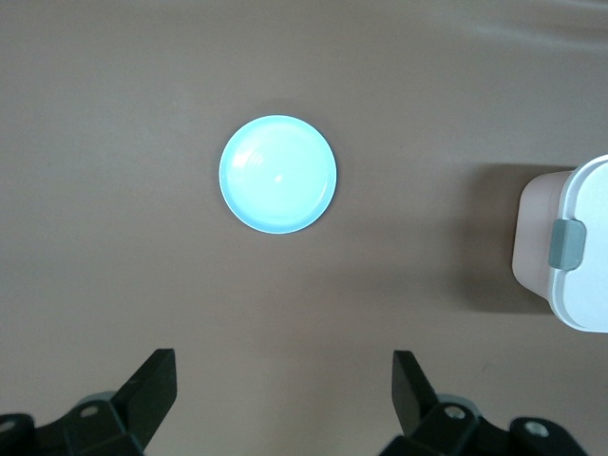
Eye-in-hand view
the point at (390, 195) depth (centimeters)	61.1
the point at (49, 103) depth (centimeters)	57.1
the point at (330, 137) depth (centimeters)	59.5
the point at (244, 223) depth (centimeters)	60.7
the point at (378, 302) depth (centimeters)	63.4
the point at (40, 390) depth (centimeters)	63.2
